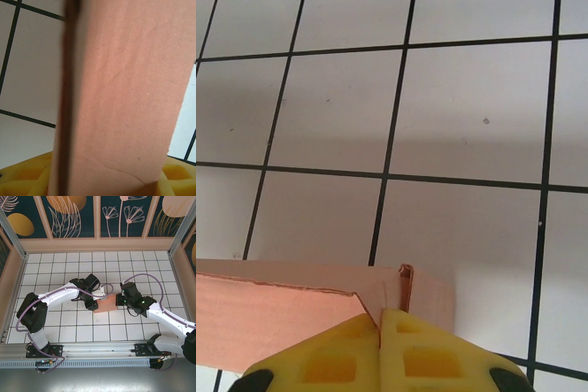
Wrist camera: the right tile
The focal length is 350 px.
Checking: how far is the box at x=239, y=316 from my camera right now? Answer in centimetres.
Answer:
Its depth is about 11.6 cm.
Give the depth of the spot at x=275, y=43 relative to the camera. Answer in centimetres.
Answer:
Roughly 29.8 cm from the viewpoint.
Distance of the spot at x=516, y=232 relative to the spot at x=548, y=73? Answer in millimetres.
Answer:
approx 104 mm
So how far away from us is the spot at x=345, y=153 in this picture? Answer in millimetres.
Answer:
253 mm from the camera.
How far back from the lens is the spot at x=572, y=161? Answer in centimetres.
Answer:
About 21.2 cm from the camera.
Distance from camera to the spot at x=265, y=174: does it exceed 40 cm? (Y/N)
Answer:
N.
